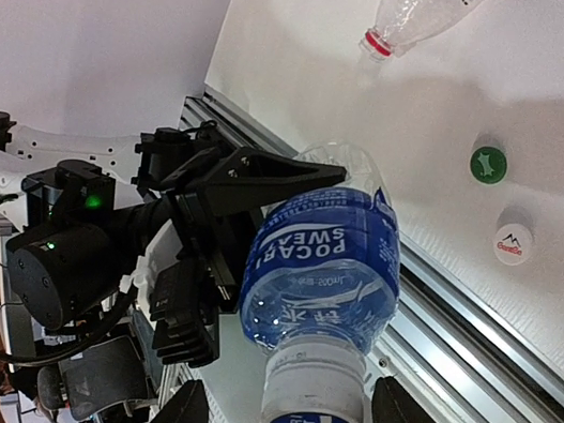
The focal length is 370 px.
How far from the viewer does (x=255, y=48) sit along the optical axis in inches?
20.65

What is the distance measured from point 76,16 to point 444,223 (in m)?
0.643

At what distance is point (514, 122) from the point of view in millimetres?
244

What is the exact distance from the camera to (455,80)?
0.929 ft

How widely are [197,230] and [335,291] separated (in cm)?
11.4

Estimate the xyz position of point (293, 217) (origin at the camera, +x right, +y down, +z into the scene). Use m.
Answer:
(0.005, 0.003, 0.150)

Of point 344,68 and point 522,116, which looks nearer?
point 522,116

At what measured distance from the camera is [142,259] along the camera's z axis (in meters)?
0.182

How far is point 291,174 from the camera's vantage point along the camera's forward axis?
210 mm

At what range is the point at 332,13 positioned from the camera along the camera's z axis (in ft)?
1.303

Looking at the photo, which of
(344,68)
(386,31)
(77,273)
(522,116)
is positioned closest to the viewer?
(77,273)

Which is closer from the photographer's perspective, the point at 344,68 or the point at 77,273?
the point at 77,273

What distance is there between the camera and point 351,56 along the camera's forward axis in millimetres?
378

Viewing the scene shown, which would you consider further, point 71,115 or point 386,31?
point 71,115

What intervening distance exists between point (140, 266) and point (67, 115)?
1.896ft

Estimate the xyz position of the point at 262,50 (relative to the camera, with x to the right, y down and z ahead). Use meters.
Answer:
(-0.029, -0.240, 0.510)

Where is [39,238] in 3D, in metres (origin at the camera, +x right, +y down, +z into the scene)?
(-0.161, 0.018, 0.204)

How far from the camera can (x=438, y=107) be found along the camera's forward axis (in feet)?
0.981

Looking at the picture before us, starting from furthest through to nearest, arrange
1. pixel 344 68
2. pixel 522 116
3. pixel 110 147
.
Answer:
1. pixel 110 147
2. pixel 344 68
3. pixel 522 116

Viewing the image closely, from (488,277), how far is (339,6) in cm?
33.9

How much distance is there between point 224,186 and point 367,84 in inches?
9.33

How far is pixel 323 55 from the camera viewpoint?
0.411 m

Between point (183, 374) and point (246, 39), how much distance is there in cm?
72.5
